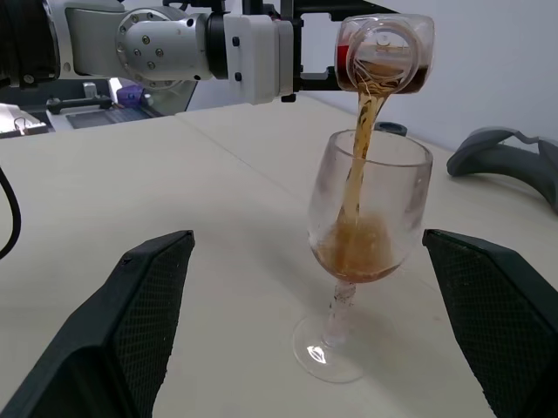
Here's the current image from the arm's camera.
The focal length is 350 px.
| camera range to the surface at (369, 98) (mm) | 179 |
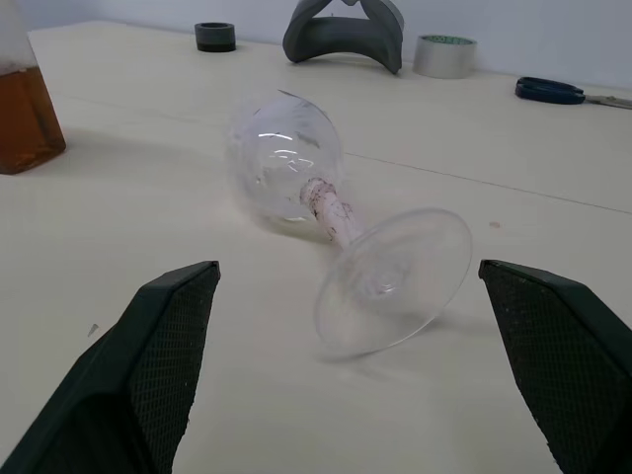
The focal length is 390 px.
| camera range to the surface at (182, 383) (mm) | 75 |
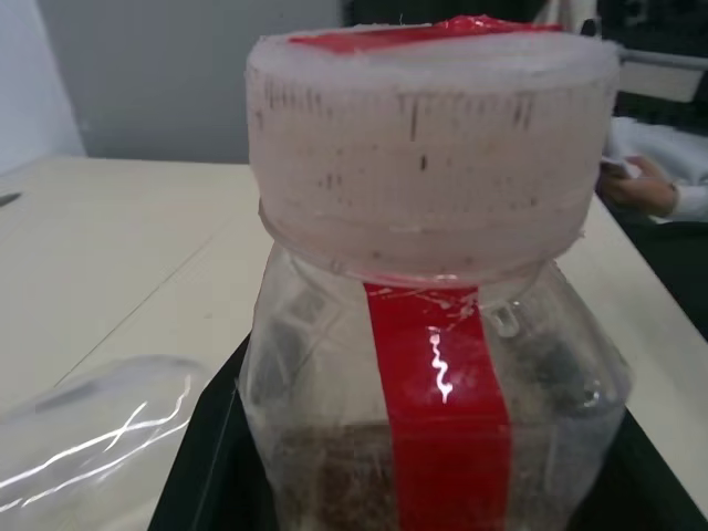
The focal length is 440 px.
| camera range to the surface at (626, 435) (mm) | 65 |
